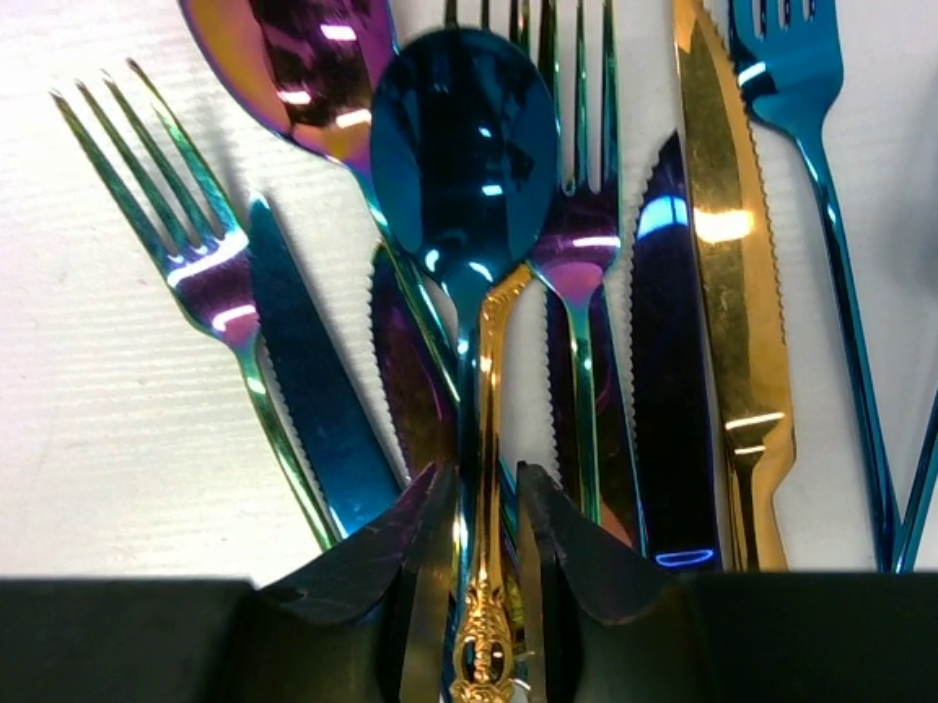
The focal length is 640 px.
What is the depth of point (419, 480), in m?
0.13
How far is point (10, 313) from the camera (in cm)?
15.4
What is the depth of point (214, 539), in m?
0.17
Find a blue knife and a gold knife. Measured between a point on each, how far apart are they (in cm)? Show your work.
Blue knife: pixel (342, 446), depth ≈ 16.0 cm
Gold knife: pixel (725, 186), depth ≈ 14.4 cm
Gap in the image plane ≈ 10.8 cm
Depth gap = 16.0 - 14.4 = 1.6 cm
Total distance = sqrt(gap in the image plane^2 + depth gap^2) = sqrt(10.8^2 + 1.6^2) = 10.9 cm
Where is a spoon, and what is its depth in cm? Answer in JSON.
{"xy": [464, 122], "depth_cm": 12.6}
